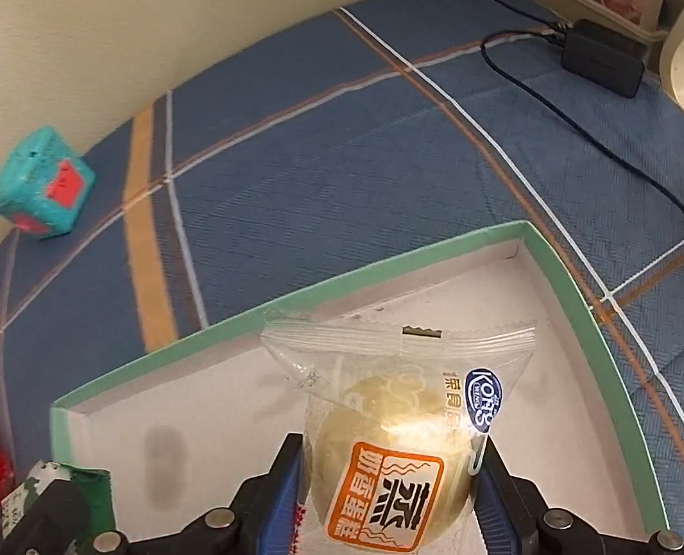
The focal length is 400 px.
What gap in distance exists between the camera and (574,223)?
18.8cm

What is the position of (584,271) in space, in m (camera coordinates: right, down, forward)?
(0.123, -0.007, 0.175)

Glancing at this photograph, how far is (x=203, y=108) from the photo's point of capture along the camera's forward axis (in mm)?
318

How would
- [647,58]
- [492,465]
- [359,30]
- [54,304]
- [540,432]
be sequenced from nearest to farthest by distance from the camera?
[492,465] < [540,432] < [647,58] < [54,304] < [359,30]

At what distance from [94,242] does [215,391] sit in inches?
7.25

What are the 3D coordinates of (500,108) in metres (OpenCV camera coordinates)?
(0.103, -0.119, 0.237)

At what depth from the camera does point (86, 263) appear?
0.887 feet

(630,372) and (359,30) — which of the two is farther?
(359,30)

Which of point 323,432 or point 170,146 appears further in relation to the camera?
point 170,146

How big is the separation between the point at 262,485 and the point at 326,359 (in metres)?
0.039

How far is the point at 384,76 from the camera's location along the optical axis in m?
0.276

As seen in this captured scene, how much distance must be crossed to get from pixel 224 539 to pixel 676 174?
0.302 metres

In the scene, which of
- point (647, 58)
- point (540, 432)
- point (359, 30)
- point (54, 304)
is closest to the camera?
point (540, 432)

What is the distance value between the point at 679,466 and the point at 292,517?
0.177 metres

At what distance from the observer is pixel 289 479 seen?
0.091 m

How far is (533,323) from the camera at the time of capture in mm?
169

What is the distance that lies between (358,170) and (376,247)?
57 mm

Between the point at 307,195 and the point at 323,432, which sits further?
the point at 307,195

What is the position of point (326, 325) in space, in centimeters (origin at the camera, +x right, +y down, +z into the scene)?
(-0.4, 1.4, 11.6)

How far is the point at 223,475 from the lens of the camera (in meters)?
0.173

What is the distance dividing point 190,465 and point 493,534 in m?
0.161

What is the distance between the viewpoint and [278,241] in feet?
0.738

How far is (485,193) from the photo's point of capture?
0.208m
